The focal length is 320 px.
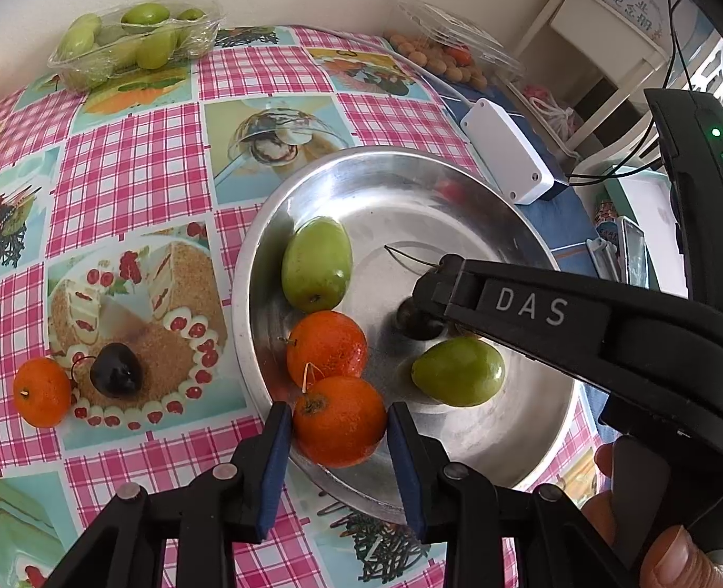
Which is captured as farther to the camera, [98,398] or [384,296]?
[384,296]

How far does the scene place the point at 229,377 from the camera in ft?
0.50

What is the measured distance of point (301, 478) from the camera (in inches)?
5.66

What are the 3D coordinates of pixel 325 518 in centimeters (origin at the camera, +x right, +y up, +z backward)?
(-1.7, -11.7, -13.8)

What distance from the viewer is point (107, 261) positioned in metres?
0.15

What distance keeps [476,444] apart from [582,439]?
0.423 feet

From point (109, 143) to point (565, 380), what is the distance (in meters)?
0.39

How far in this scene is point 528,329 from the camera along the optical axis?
0.07 m

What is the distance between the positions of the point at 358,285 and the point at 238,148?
137 mm

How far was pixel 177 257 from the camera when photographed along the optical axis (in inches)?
6.57

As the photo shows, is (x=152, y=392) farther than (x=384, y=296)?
No

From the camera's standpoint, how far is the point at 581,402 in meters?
0.23

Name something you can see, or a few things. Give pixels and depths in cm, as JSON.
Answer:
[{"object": "tangerine", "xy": [338, 420], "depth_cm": 10.6}, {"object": "checkered worktop", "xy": [128, 162], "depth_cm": 17.8}]

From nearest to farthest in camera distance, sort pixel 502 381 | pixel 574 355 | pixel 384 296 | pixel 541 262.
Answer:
pixel 574 355, pixel 502 381, pixel 384 296, pixel 541 262

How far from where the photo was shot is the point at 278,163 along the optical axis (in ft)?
0.71

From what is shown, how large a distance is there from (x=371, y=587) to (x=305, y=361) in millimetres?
139

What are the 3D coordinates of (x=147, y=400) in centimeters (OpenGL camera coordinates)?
(-11.0, -5.3, -13.3)

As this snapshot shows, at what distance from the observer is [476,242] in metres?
0.24
